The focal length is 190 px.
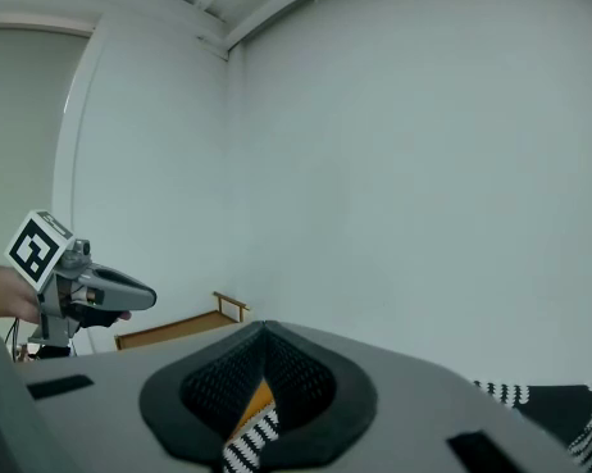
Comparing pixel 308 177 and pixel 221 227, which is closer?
pixel 308 177

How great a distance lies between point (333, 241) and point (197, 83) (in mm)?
1510

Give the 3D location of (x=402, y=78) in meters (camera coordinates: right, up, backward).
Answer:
(0.526, 0.725, -0.718)

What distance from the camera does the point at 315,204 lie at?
100.0 centimetres

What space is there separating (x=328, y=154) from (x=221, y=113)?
3.315ft

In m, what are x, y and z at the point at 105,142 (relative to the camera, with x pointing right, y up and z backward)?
(-1.023, 0.514, -0.703)

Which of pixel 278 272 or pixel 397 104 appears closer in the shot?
pixel 397 104

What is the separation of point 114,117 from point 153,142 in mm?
284

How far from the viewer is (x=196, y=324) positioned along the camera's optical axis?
1.106 m

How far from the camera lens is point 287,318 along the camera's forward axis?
1.101m

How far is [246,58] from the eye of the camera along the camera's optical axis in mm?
1296

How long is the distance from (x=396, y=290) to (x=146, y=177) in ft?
4.670

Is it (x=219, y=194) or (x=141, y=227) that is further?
(x=219, y=194)

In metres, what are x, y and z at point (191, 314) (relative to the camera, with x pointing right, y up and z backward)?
(-0.695, -0.541, -1.161)

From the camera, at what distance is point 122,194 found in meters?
0.809

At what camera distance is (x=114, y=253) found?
786 millimetres

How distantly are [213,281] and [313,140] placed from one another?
1132 millimetres

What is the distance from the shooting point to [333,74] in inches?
35.58

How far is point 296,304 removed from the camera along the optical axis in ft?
3.503

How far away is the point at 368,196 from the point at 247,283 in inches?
36.26

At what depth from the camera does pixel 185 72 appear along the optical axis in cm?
103.7
